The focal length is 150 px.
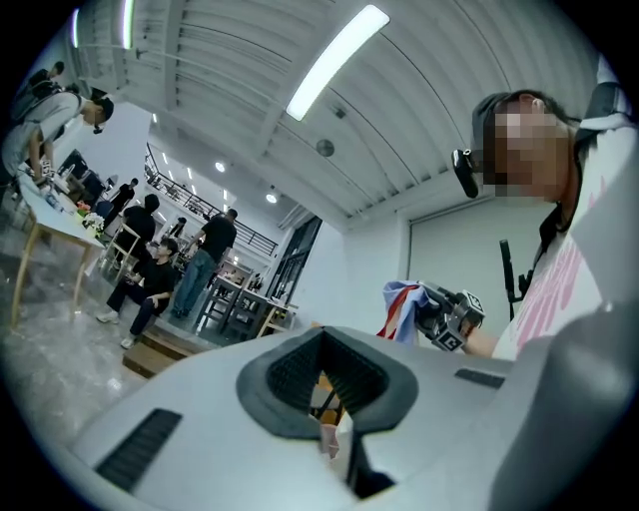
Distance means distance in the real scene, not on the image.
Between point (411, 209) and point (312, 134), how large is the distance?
1.55 m

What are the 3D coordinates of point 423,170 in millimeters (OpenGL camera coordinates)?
(1252, 1024, -1469)

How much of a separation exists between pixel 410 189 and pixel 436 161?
0.48 meters

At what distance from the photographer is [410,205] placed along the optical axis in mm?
1674

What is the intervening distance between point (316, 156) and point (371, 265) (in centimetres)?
161.5

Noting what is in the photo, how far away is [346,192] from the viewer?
2.19m

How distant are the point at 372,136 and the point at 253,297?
2.55 meters

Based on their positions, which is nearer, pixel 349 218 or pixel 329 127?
pixel 329 127

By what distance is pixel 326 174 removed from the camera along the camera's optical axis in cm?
200.7

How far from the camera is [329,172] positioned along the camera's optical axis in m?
1.96

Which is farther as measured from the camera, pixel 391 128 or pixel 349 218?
pixel 349 218

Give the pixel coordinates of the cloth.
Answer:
(401, 304)

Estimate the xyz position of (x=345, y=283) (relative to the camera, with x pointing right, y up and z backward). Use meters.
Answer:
(0.353, -0.403, -2.025)

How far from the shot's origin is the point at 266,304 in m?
2.05

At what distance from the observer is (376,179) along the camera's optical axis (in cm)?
183.4

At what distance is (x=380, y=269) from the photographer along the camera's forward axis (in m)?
1.69

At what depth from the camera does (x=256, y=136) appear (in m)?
1.67

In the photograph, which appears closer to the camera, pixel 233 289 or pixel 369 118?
pixel 369 118
